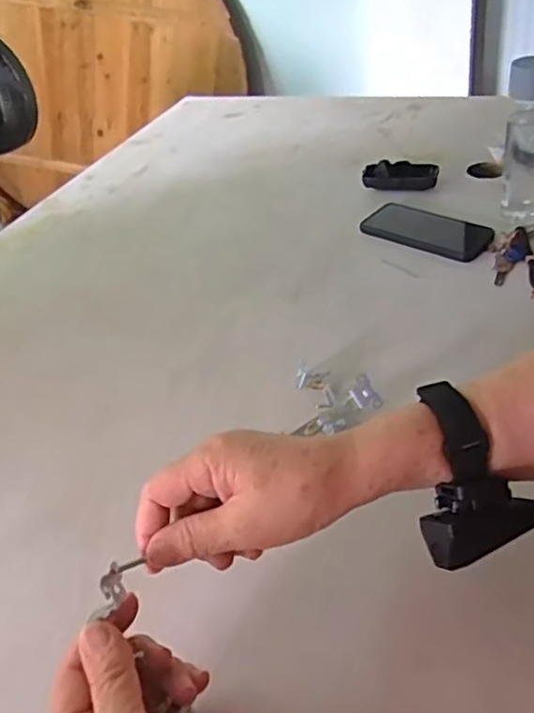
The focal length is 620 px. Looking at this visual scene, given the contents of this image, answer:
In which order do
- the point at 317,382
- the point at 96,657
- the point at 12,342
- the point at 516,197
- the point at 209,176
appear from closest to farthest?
the point at 96,657
the point at 317,382
the point at 12,342
the point at 516,197
the point at 209,176

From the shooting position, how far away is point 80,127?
246.9 cm

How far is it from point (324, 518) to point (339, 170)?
2.703 feet

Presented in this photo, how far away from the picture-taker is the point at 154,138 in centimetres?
126.2

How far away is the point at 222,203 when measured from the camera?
38.27 inches

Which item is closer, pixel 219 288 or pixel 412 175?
pixel 219 288

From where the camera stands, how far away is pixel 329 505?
35.9 centimetres

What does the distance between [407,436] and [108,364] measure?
1.362ft

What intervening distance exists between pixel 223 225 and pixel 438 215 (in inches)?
12.22

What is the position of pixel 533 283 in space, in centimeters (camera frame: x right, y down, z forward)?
(30.6, -8.4, 69.0)

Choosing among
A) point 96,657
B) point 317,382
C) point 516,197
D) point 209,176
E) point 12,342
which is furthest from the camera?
point 209,176

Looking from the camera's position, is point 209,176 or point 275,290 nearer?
point 275,290

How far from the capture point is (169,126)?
128.9 cm

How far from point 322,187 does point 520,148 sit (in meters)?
0.333

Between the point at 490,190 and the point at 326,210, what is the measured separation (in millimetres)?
253

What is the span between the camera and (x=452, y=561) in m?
0.374

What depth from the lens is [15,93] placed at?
1.664m

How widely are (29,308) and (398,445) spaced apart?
544 mm

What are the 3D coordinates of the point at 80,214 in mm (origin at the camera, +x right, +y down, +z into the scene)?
(-302, -233, 1021)

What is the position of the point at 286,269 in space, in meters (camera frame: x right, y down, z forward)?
(0.026, -0.113, 0.791)

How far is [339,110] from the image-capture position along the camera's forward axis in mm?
1268

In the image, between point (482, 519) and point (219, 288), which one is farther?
point (219, 288)

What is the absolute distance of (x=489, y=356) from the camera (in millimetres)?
645
